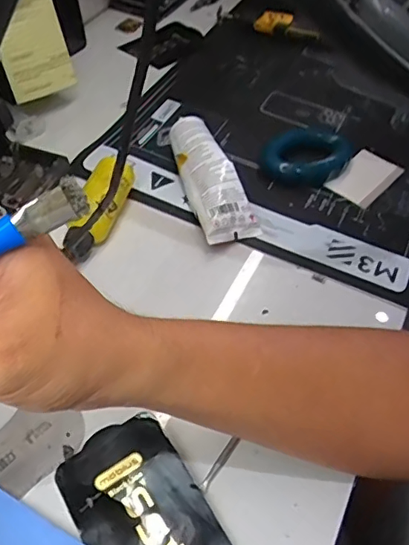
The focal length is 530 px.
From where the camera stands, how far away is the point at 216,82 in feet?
2.080

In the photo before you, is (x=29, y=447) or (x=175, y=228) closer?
(x=29, y=447)

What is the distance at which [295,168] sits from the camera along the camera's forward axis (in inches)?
21.04

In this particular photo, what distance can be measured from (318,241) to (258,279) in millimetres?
75

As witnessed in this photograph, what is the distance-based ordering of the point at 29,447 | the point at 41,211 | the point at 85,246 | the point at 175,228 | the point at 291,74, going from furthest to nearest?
the point at 291,74 → the point at 175,228 → the point at 85,246 → the point at 29,447 → the point at 41,211

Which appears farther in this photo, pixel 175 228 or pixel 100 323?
pixel 175 228

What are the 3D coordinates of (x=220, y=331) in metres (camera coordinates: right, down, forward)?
(0.009, 0.032, 0.288)

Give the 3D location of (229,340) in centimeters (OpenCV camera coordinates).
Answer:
(1.3, 3.7, 28.5)

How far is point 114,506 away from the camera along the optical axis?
0.328 metres

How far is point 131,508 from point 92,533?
27 mm

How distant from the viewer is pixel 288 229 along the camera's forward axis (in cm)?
49.1

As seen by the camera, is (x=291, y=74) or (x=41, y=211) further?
(x=291, y=74)

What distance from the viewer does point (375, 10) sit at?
647 mm

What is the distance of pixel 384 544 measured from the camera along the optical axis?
0.535 meters

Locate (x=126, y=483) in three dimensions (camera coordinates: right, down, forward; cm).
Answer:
(-4.9, 13.4, 33.5)

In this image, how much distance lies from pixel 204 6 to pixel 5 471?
0.688m

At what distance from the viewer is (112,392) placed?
0.250m

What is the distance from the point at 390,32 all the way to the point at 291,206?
306mm

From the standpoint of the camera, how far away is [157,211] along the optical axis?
499 mm

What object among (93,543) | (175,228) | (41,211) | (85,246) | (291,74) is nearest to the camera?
(41,211)

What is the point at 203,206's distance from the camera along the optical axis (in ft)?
1.554

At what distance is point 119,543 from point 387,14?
24.90 inches

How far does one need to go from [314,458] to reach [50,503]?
16.6 centimetres
